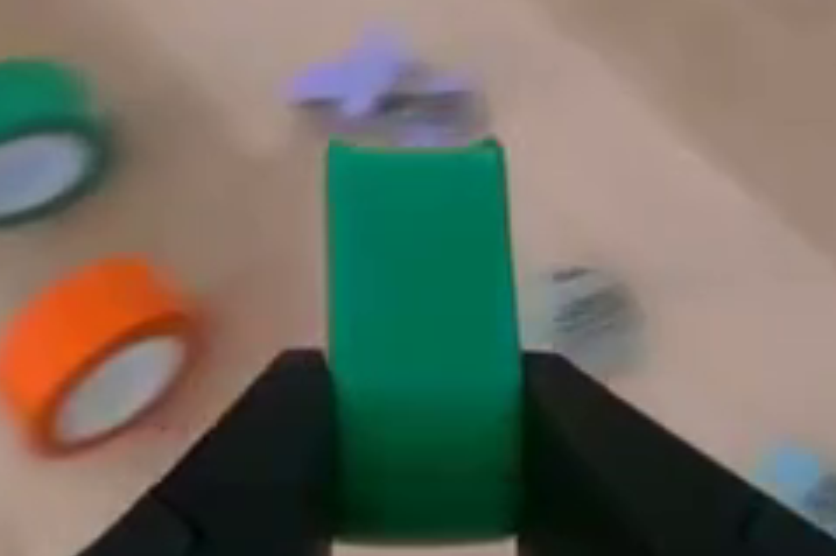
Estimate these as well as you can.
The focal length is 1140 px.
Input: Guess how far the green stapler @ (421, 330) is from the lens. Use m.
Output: Approximately 0.099 metres
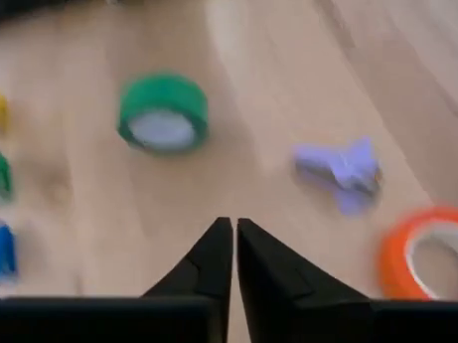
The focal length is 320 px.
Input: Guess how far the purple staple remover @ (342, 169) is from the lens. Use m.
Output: Approximately 0.185 metres
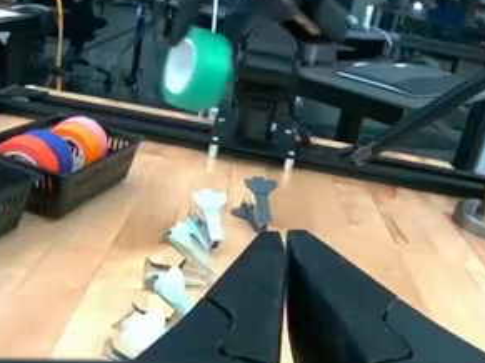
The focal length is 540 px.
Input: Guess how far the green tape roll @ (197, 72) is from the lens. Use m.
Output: Approximately 0.394 metres
